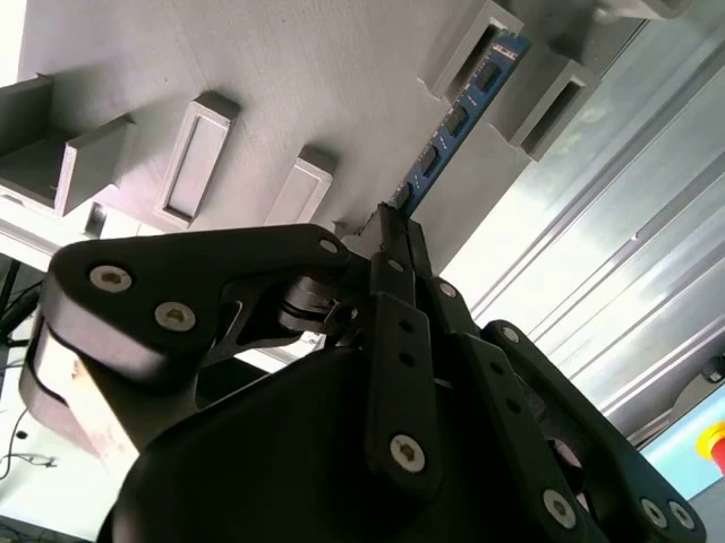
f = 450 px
**What is the distance between the camera and the surface at (517, 306)?
[1] 16.8 cm [2] 11.5 cm [3] 24.6 cm [4] 7.9 cm**
3

**Say the depth of the surface at (467, 85).
[1] 15.5 cm [2] 7.9 cm**
1

**Looking at this photo, would you say the surface at (660, 259) is nearer to the camera than the surface at (581, 456)?
[1] No [2] Yes**
1

**distance from camera to the surface at (332, 402)?
[1] 16.9 cm [2] 7.8 cm**
2

**What's the depth of the surface at (134, 385) in this frame?
[1] 4.6 cm [2] 11.5 cm [3] 18.1 cm [4] 7.3 cm**
4

